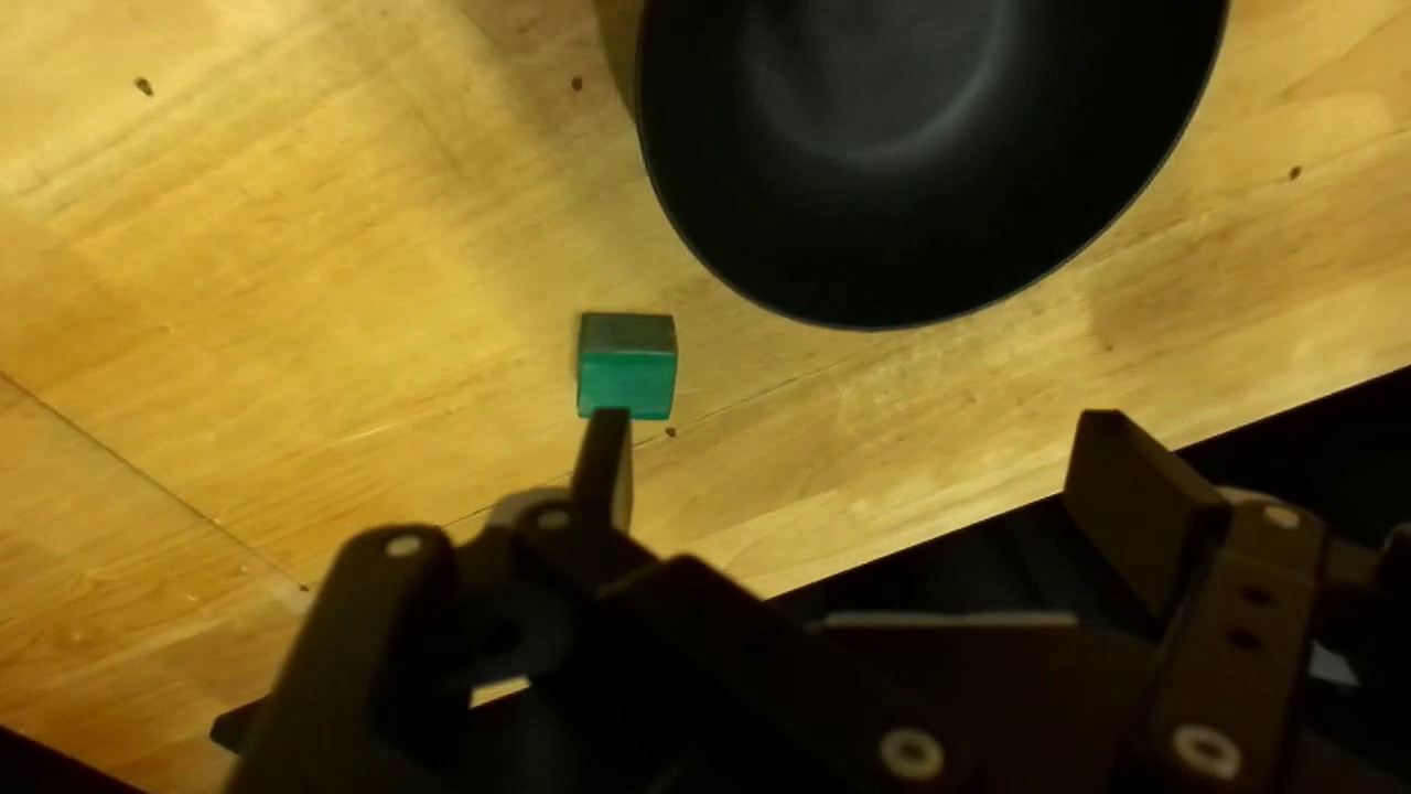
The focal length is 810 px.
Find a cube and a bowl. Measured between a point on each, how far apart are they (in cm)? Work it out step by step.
Cube: pixel (626, 365), depth ≈ 33.9 cm
Bowl: pixel (926, 222), depth ≈ 30.9 cm
Difference across the image ≈ 12.9 cm
Depth difference = 33.9 − 30.9 = 3.0 cm
Straight-line distance = √(difference across the image² + depth difference²) = √(12.9² + 3.0²) = 13.2 cm
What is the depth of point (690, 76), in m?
0.274
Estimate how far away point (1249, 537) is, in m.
0.104
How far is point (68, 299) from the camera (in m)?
0.319
